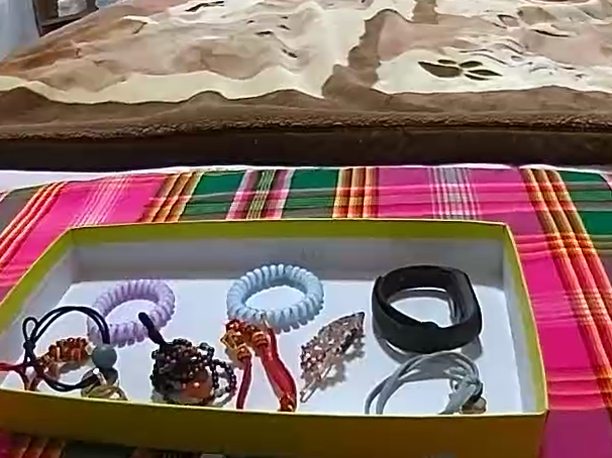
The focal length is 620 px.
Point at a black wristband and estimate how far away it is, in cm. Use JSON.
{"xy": [401, 331], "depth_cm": 30.0}
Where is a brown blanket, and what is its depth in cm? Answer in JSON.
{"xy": [384, 39], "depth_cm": 109.3}
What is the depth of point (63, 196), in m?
0.49
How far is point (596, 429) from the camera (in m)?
0.26
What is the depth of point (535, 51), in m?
1.03
